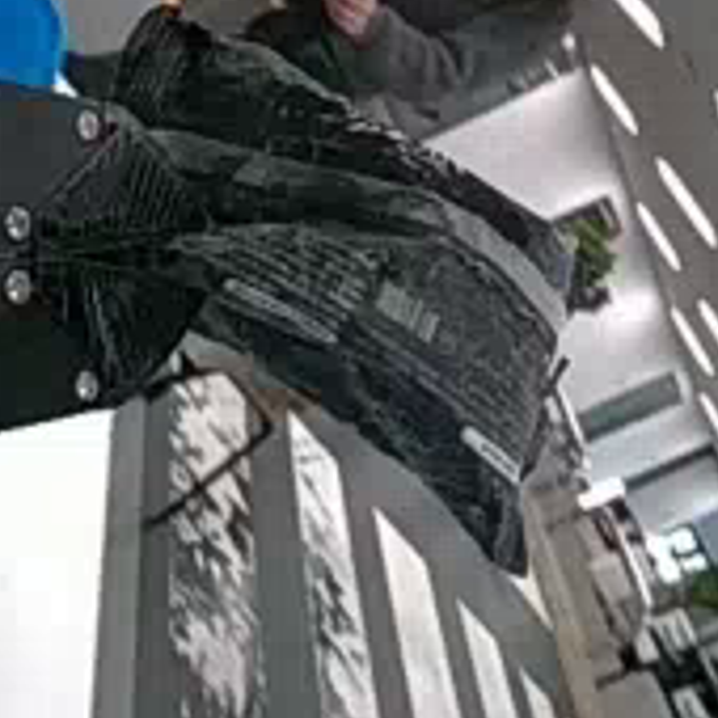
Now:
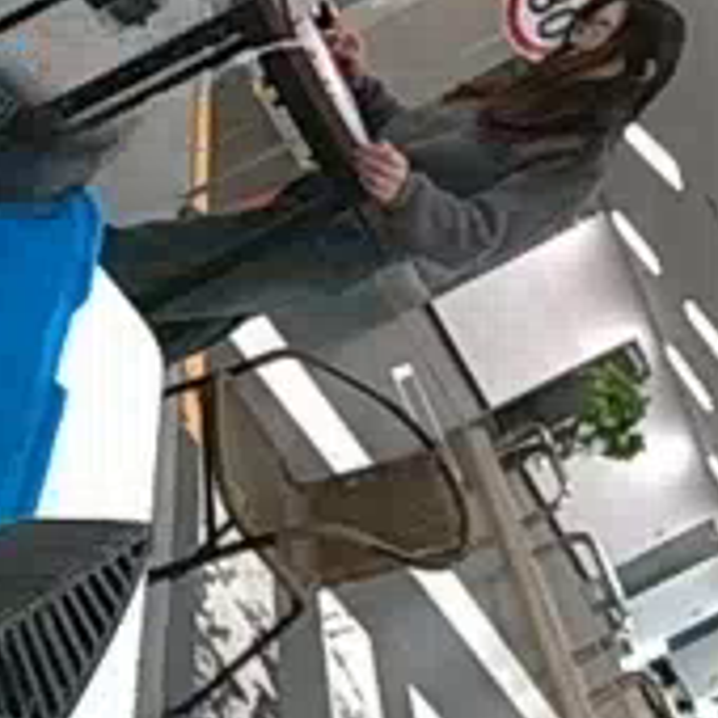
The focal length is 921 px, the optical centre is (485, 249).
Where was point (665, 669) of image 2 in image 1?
[620, 507]
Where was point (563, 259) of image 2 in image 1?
[541, 115]
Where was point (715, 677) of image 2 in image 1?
[666, 515]
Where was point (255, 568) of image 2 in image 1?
[227, 394]
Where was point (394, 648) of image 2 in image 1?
[359, 472]
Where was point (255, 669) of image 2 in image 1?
[227, 484]
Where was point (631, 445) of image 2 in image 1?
[598, 298]
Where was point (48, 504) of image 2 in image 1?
hidden
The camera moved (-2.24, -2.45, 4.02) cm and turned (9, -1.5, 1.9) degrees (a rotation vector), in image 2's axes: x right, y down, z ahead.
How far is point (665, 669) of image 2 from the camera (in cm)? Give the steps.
Same point in image 1: (620, 507)
Lens distortion: small
Corrected for the turn = (620, 507) rotated by (-9, 1.5, -1.9) degrees = (665, 668)
Parallax in y = 668 - 669 = -1 px, too small to triangulate
Estimated depth ≈ 827.3 cm
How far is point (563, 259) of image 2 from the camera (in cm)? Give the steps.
Same point in image 1: (541, 115)
Lens distortion: small
Corrected for the turn = (541, 115) rotated by (-9, 1.5, -1.9) degrees = (563, 258)
Parallax in y = 258 - 259 = -1 px, too small to triangulate
Estimated depth ≈ 925.1 cm
